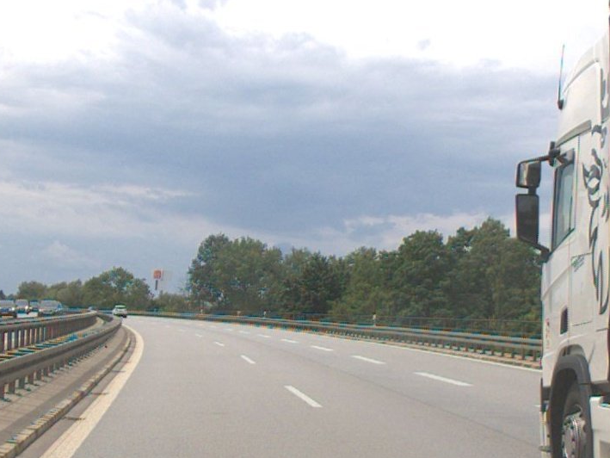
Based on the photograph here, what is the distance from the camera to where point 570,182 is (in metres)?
11.1

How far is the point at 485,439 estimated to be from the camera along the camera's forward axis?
16.4m

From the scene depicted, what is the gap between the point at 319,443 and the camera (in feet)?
51.1

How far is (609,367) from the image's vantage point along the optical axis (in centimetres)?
1055

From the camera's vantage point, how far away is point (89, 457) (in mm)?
13964

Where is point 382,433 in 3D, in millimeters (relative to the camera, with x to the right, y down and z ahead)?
(946, 2402, 17085)

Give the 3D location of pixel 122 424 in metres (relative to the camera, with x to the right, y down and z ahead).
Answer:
(-2.38, 2.43, 17.95)

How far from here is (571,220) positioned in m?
11.0

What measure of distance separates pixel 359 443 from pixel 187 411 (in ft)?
15.7

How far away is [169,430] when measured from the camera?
56.6 feet

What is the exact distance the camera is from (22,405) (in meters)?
19.1

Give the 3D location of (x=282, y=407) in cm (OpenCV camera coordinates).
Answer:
(-34, 261, 2120)

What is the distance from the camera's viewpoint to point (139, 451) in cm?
1462
